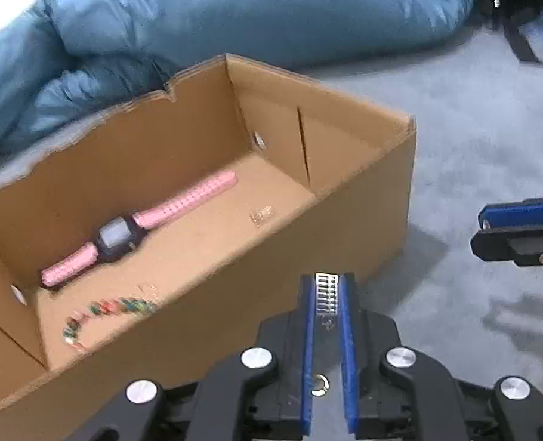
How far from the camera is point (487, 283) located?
0.229 metres

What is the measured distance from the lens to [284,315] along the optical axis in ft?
0.327

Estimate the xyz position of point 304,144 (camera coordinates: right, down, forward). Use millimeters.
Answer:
(27, -64, 305)

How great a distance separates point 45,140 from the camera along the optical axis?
575 millimetres

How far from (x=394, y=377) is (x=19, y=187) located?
12.67 inches

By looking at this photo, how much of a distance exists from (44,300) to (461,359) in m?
0.350

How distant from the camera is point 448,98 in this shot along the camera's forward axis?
16.68 inches

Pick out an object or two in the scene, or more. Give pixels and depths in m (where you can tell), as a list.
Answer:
- multicoloured bead bracelet (105, 310)
- open cardboard box (368, 179): 0.186 m
- pink-strapped watch (123, 233): 0.322 m

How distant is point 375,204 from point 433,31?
44.3 cm

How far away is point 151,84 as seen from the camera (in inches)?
23.67

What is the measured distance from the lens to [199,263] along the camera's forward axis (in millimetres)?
302

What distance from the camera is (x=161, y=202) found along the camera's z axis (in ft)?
1.199

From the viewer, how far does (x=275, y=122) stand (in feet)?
1.064

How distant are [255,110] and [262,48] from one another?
19.0cm

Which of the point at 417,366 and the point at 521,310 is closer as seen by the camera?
the point at 417,366

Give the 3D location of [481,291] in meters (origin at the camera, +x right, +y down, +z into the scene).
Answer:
(0.146, 0.052, 0.226)

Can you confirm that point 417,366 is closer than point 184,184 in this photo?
Yes

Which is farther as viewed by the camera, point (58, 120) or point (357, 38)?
point (58, 120)
